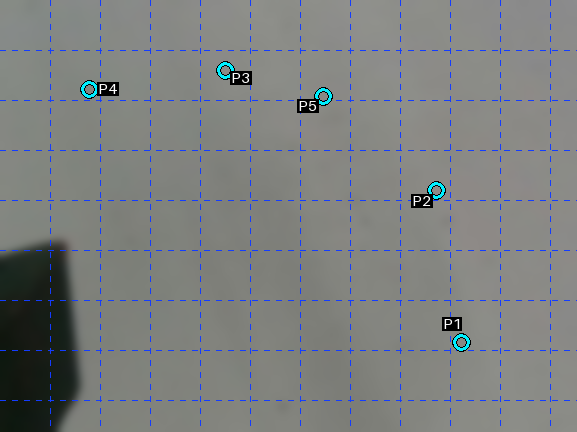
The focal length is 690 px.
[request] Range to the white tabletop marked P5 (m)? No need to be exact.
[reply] 0.18 m
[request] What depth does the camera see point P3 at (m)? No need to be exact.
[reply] 0.18 m
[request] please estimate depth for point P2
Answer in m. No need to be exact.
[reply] 0.18 m
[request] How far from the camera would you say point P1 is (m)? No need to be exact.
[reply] 0.18 m
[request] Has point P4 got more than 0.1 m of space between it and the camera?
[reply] yep
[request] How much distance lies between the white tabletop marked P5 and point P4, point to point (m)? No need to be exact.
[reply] 0.06 m
